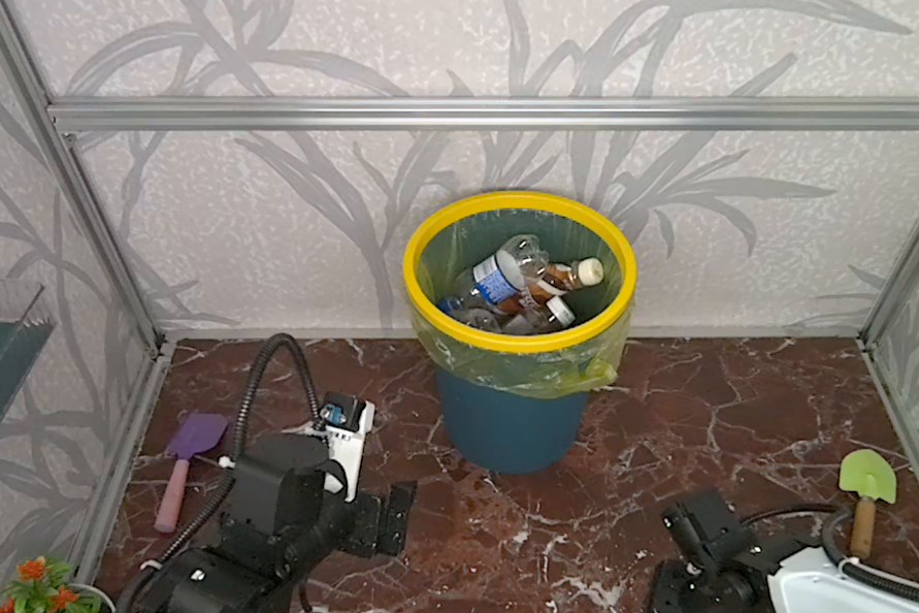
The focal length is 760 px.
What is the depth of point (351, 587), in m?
0.959
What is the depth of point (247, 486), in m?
0.557
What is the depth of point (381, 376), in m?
1.193
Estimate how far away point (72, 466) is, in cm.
106.5
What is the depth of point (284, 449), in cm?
58.2
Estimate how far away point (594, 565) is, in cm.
98.0
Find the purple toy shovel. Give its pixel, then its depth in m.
(193, 432), 1.093 m
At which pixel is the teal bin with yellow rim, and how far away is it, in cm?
(519, 325), 99.8 cm
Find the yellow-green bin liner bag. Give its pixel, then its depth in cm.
(528, 318), 99.2 cm
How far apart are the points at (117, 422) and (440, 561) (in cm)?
58.3
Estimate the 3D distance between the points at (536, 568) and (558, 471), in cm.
15.7
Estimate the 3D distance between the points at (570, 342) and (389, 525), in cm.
29.0
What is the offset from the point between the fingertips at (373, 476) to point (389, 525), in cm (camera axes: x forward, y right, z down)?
-8.4, 2.6, 3.7
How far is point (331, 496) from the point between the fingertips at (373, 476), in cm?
11.4
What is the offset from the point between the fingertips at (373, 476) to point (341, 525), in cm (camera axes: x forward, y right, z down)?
-11.8, -1.1, 3.2
